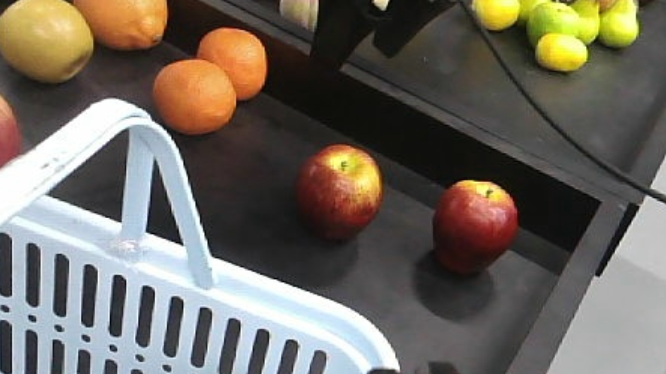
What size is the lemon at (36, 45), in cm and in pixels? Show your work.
True span ≈ 8.0 cm
Edge pixels: (14, 68), (74, 7)
Span in the image = √((74 − 14)² + (68 − 7)²) = 86 px
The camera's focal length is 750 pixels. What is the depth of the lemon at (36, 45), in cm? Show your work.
Distance from the camera = focal length × true span / span in the image = 750 × 8.0 / 86 = 69.8 cm
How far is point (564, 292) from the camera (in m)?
0.592
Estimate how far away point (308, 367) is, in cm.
41.1
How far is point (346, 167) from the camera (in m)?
0.639
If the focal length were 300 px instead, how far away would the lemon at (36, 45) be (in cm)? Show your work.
Distance from the camera = focal length × true span / span in the image = 300 × 8.0 / 86 = 27.9 cm
